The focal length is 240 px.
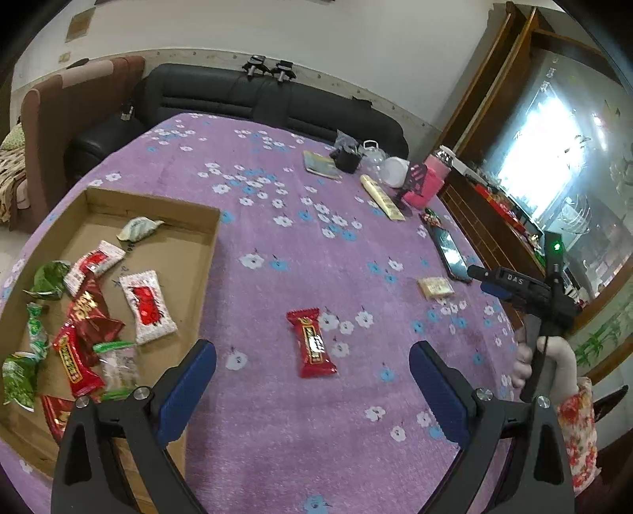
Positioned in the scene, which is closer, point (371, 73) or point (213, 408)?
point (213, 408)

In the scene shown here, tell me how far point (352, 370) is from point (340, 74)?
1729mm

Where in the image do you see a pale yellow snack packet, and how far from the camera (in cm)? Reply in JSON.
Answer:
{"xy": [434, 287], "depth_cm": 36.1}

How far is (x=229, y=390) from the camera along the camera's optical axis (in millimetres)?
172

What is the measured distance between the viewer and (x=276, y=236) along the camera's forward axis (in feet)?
1.031

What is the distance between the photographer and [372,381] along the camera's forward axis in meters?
0.224

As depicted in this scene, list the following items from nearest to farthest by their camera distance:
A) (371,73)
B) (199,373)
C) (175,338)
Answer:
(199,373), (175,338), (371,73)

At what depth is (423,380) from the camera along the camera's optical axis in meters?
0.092

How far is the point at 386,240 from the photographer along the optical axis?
0.412 m

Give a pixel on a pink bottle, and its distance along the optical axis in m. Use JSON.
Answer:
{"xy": [431, 178], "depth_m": 0.505}

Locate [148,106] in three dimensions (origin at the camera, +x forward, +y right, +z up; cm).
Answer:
(92.6, -96.6, 98.3)

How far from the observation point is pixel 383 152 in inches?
53.49

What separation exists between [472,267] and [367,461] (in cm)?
26.7

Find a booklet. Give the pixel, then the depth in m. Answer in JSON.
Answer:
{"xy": [320, 164], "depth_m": 0.521}

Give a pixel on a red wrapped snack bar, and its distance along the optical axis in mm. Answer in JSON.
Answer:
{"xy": [313, 341], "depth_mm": 218}

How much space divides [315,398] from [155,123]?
1.567 meters

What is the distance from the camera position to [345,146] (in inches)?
21.43

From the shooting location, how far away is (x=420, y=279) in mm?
368

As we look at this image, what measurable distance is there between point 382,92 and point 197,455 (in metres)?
1.922

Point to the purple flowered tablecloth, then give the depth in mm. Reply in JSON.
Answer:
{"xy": [277, 237], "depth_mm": 313}

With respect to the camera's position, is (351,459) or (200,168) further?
(200,168)

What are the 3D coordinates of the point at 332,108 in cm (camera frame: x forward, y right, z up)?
(123.3, 12.1, 100.6)

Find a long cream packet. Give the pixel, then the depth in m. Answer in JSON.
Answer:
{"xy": [381, 198], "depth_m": 0.491}
